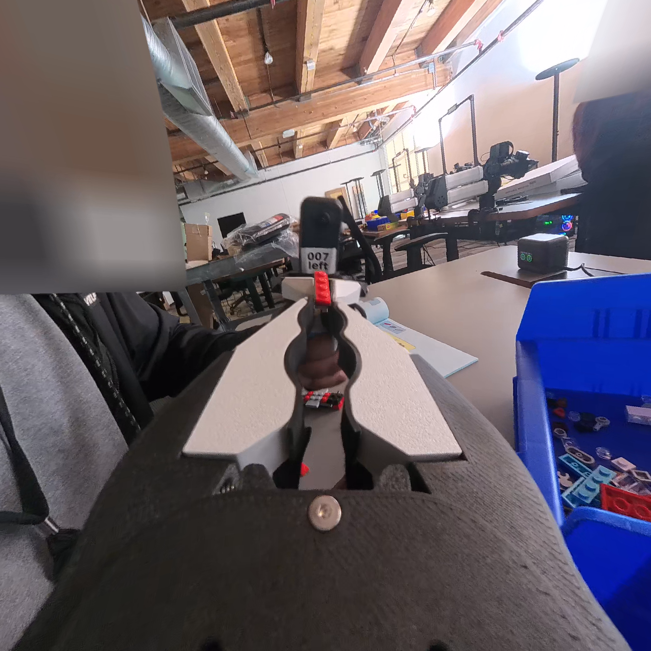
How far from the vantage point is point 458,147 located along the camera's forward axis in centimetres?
420.9

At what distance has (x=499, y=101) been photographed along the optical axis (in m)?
4.175

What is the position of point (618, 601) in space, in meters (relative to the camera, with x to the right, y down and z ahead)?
(0.097, 0.091, 0.090)

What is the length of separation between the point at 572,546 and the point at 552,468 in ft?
0.229

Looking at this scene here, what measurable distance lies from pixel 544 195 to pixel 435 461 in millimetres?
1705

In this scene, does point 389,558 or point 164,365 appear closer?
point 389,558

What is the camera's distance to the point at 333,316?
0.129 metres

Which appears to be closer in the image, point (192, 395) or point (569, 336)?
point (192, 395)

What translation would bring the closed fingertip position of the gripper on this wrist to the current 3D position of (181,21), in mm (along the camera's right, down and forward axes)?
(-1275, -2684, 2269)

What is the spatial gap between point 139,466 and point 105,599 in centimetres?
2.4

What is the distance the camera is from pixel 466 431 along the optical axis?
7.0 cm

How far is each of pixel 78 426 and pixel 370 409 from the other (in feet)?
0.986

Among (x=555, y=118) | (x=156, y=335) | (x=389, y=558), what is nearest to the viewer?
(x=389, y=558)

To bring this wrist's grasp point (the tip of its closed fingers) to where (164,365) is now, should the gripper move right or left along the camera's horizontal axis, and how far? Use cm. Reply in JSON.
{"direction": "left", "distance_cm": 23.5}

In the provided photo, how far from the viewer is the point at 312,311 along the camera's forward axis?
0.437ft

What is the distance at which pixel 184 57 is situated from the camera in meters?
2.519

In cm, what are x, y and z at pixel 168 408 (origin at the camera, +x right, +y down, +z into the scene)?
(-4.3, 2.3, 7.5)

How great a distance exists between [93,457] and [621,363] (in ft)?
1.530

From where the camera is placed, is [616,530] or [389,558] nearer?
[389,558]

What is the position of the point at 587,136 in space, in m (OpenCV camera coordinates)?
(0.756, -0.545, 0.789)

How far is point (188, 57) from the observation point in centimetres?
262.2

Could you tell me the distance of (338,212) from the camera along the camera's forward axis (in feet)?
0.938

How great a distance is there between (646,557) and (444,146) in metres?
5.655

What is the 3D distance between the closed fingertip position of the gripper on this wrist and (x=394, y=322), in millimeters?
349

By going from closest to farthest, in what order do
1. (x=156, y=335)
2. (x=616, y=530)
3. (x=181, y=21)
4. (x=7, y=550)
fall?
(x=616, y=530) < (x=7, y=550) < (x=156, y=335) < (x=181, y=21)

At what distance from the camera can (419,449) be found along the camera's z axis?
66 mm

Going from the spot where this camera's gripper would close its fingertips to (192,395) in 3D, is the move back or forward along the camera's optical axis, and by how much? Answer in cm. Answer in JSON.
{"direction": "back", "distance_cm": 7.5}
